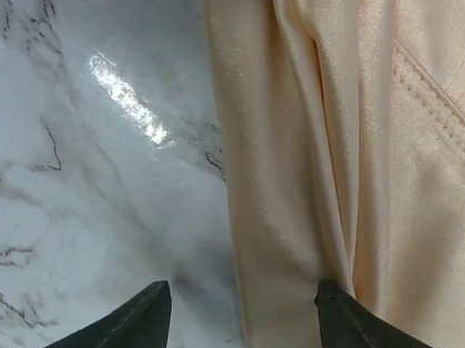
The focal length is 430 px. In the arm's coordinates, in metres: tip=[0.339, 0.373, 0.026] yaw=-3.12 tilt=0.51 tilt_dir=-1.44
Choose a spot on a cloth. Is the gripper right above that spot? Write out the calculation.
Cloth: at (415, 113)
Going straight down, the gripper lands at: (244, 286)
Offset right in the picture ≈ 0.053 m
Offset up in the picture ≈ 0.059 m
Picture right, in the arm's axes = (cos(yaw), sin(yaw)) = (cos(-3.12), sin(-3.12)) = (-1.000, -0.022)
Picture up, in the arm's axes = (-sin(yaw), cos(yaw)) = (0.022, -1.000)
Move = offset right × picture right + offset up × picture up = 0.053 × (-1.000, -0.022) + 0.059 × (0.022, -1.000) = (-0.052, -0.060) m
Goal = tip + move = (0.339, 0.373) + (-0.052, -0.060) = (0.287, 0.313) m
Length of the move = √((-0.052)² + (-0.060)²) = 0.079 m
Lined up (within 0.02 m)? 0.079 ≥ 0.02, so no
